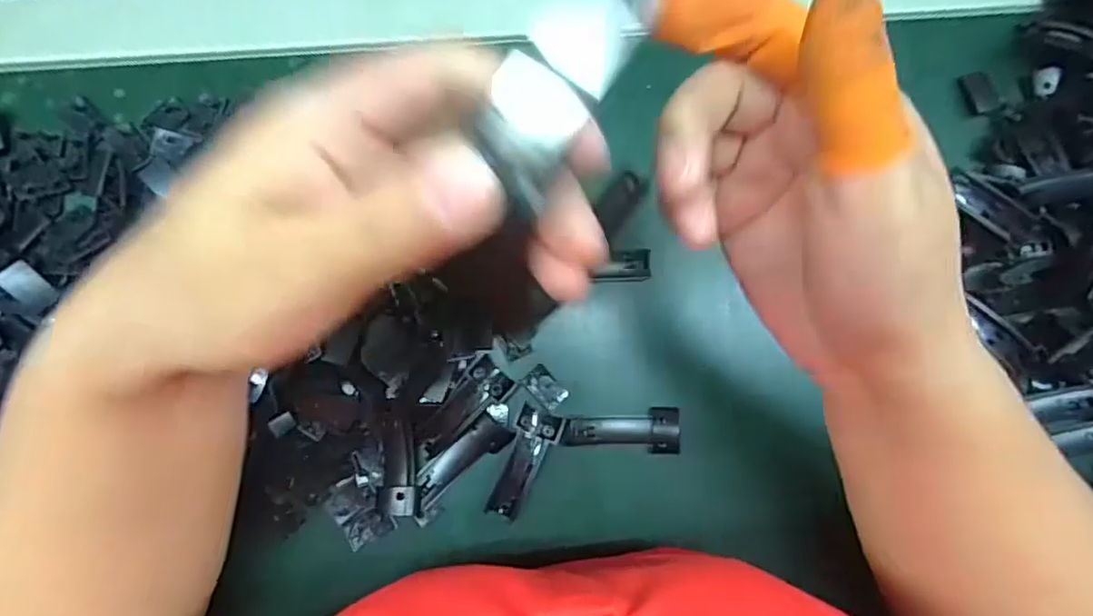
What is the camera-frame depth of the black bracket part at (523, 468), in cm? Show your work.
Edge pixels: (545, 411), (505, 517)
Physical size parallel to the image plane ≈ 6.1 cm
Size in pixels = √((545 - 505)² + (517 - 411)²) = 113 px
Focal length ≈ 610 px
Distance from the camera = focal length × physical size / size in pixels = 610 × 6.1 / 113 = 32.9 cm
